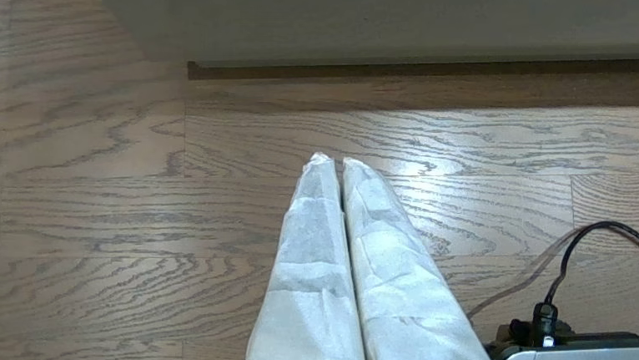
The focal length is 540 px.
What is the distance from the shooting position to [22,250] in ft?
2.792

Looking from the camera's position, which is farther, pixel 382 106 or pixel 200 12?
pixel 382 106

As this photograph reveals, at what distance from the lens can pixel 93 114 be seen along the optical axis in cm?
88.8

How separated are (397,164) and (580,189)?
0.969 feet

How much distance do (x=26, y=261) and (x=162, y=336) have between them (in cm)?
25.6

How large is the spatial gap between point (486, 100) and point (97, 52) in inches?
25.75

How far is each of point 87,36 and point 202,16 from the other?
0.346m

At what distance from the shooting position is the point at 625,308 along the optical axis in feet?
2.838

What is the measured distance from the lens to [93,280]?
84.8 cm

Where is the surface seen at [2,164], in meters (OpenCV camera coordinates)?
(-0.528, -0.025, 0.870)

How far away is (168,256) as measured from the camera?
85.8 centimetres

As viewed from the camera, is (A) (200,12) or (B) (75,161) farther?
(B) (75,161)

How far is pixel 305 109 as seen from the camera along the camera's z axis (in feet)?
2.951

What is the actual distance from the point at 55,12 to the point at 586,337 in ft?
3.072

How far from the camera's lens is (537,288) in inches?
34.13

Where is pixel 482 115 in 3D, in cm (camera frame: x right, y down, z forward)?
(26.4, -10.4, 90.5)

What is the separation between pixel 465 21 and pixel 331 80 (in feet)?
0.848

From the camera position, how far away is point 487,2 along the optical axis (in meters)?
0.661

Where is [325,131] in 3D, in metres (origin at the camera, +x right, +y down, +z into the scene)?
(0.009, -0.078, 0.895)

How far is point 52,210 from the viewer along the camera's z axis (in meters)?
0.863

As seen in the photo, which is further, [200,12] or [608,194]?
[608,194]
